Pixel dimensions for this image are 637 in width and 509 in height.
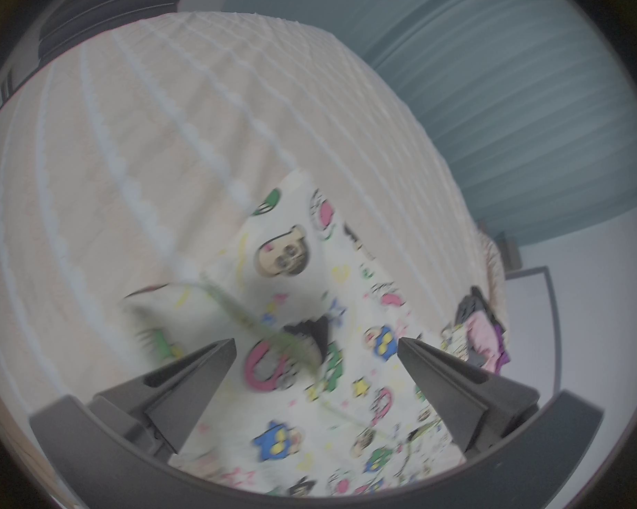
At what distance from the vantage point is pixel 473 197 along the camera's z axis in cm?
102.4

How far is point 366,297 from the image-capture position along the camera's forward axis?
20.6cm

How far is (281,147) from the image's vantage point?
0.186m

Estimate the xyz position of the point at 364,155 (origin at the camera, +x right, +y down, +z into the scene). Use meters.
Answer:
(0.081, -0.174, 0.283)

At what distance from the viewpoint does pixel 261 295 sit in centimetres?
14.0

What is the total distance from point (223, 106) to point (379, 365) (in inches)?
14.33

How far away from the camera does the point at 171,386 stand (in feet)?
0.132

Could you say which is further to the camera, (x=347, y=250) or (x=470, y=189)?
(x=470, y=189)

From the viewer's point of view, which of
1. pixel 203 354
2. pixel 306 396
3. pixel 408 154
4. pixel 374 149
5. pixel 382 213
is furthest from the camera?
pixel 408 154

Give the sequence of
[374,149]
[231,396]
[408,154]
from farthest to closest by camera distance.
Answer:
[408,154], [374,149], [231,396]

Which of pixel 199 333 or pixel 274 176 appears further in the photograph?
pixel 274 176

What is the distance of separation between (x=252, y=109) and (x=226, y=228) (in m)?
0.162

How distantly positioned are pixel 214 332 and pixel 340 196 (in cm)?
19.9

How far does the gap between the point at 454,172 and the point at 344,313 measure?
1.382 meters

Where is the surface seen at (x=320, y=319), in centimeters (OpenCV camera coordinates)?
(0.2, 5.7, 15.0)

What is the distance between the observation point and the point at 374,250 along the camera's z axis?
23.5cm

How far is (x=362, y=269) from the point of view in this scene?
0.692ft

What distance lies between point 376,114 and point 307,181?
40.1 centimetres

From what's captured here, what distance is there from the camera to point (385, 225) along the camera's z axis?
0.872 feet

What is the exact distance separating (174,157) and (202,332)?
0.150 m

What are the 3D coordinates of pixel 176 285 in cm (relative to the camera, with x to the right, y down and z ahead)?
(-10.2, 2.3, 10.6)

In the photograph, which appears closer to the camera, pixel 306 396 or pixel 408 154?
pixel 306 396

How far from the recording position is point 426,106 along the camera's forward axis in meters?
0.808
